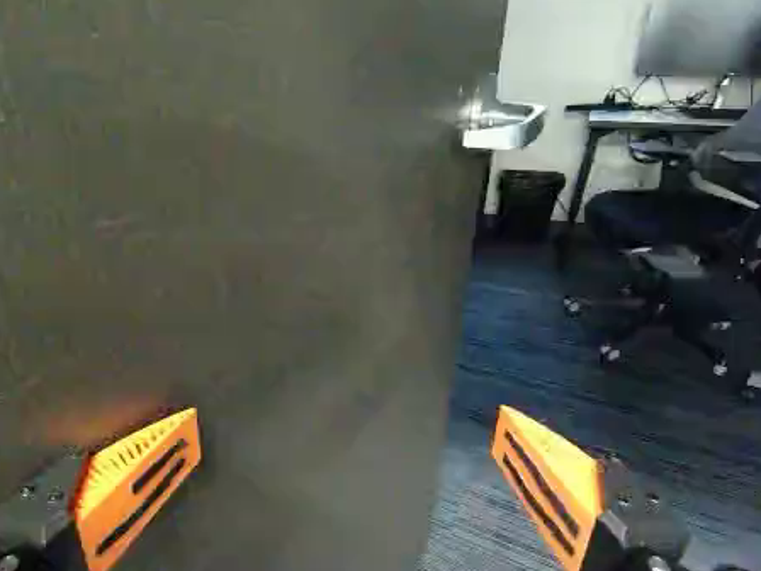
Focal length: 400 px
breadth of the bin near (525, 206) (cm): 32.3
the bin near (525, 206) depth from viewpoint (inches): 99.3
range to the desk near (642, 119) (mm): 1897
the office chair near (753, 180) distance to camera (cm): 129.1
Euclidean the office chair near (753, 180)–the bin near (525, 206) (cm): 127.2
